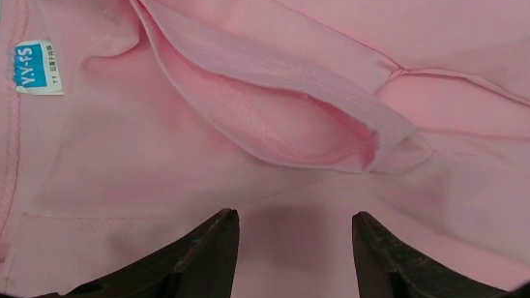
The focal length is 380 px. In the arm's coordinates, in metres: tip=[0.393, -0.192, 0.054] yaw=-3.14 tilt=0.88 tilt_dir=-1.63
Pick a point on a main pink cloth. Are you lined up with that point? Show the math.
Main pink cloth: at (422, 83)
Going straight down, the gripper lands at: (293, 209)
Error right in the picture ~ 0.061 m
Error up in the picture ~ 0.060 m
Picture right, in the arm's axes = (cos(yaw), sin(yaw)) = (cos(-3.14), sin(-3.14)) = (-1.000, -0.002)
Picture up, in the arm's axes = (-sin(yaw), cos(yaw)) = (0.002, -1.000)
Move = error right * picture right + error up * picture up = 0.061 * (-1.000, -0.002) + 0.060 * (0.002, -1.000) = (-0.061, -0.060) m
New position = tip + move = (0.393, -0.192) + (-0.061, -0.060) = (0.332, -0.252) m
Distance to move = sqrt((-0.061)**2 + (-0.060)**2) = 0.086 m
Lined up (within 0.02 m)? 0.086 >= 0.02, so no
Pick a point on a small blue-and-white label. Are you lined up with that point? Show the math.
Small blue-and-white label: at (35, 69)
Going straight down, the gripper lands at: (293, 209)
Error right in the picture ~ -0.119 m
Error up in the picture ~ 0.066 m
Picture right, in the arm's axes = (cos(yaw), sin(yaw)) = (cos(-3.14), sin(-3.14)) = (-1.000, -0.002)
Picture up, in the arm's axes = (-sin(yaw), cos(yaw)) = (0.002, -1.000)
Move = error right * picture right + error up * picture up = -0.119 * (-1.000, -0.002) + 0.066 * (0.002, -1.000) = (0.119, -0.066) m
New position = tip + move = (0.393, -0.192) + (0.119, -0.066) = (0.512, -0.258) m
Distance to move = sqrt(0.119**2 + (-0.066)**2) = 0.136 m
Lined up (within 0.02 m)? 0.136 >= 0.02, so no
